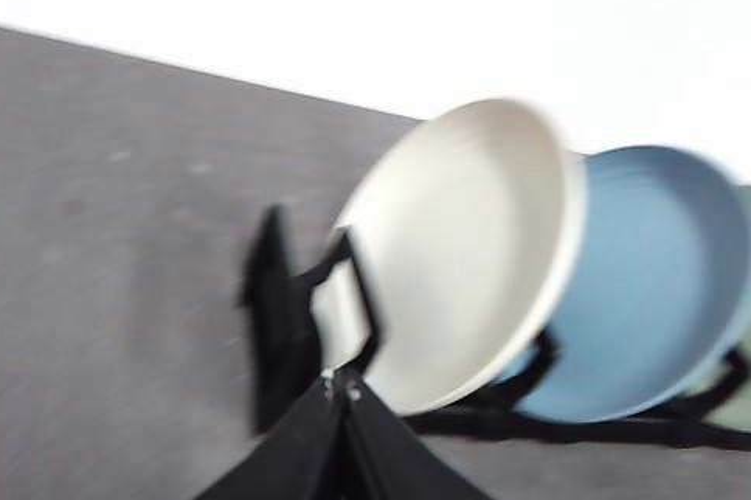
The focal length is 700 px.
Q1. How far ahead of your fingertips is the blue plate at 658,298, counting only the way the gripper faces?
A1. ~29.5cm.

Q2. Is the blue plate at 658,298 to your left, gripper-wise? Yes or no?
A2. No.

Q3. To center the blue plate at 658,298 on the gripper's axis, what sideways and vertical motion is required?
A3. 20.1cm to the right / 11.3cm down.

